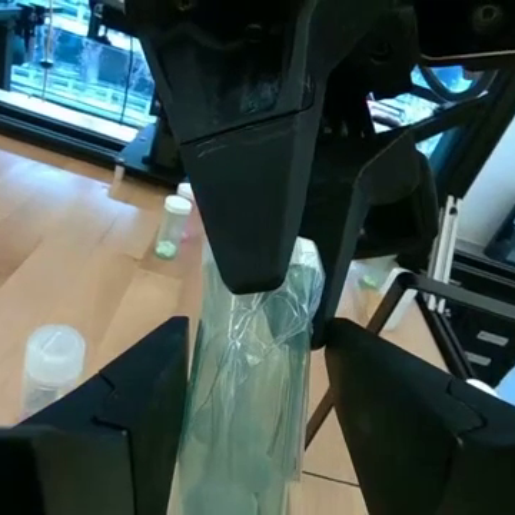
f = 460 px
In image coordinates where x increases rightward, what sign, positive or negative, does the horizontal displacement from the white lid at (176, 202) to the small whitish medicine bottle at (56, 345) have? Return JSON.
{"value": "negative"}
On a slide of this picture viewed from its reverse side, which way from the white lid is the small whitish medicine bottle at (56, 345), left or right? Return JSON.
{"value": "right"}
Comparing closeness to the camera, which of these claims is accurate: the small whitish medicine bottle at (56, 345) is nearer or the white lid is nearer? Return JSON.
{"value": "the small whitish medicine bottle is nearer"}
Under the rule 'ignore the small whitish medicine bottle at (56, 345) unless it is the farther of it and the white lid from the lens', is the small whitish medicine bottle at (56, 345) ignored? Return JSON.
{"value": "yes"}
